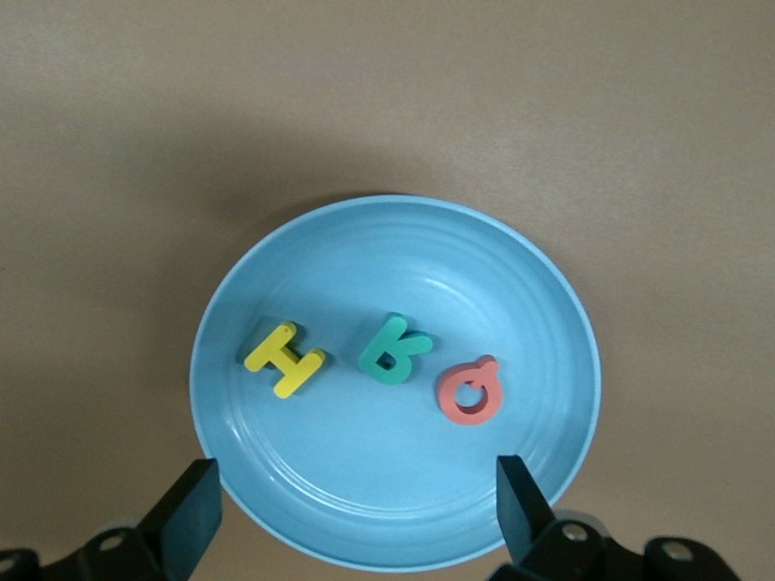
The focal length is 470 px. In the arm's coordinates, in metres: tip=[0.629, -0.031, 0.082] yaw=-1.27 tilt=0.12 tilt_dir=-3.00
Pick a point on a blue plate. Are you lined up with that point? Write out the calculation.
Blue plate: pixel (354, 469)
Going straight down, the gripper lands at: (369, 377)
Gap right in the image ~ -0.010 m
Gap up in the image ~ -0.057 m
Image right, in the arm's axes = (cos(yaw), sin(yaw)) = (cos(-1.27), sin(-1.27)) = (0.296, -0.955)
Image up, in the arm's axes = (-sin(yaw), cos(yaw)) = (0.955, 0.296)
Move = gap right * image right + gap up * image up = -0.010 * (0.296, -0.955) + (-0.057) * (0.955, 0.296) = (-0.057, -0.007) m
Target = tip + move = (0.629, -0.031) + (-0.057, -0.007) = (0.572, -0.038) m
Length of the move = sqrt((-0.057)**2 + (-0.007)**2) = 0.057 m
Lined up (within 0.02 m)? 0.057 >= 0.02, so no
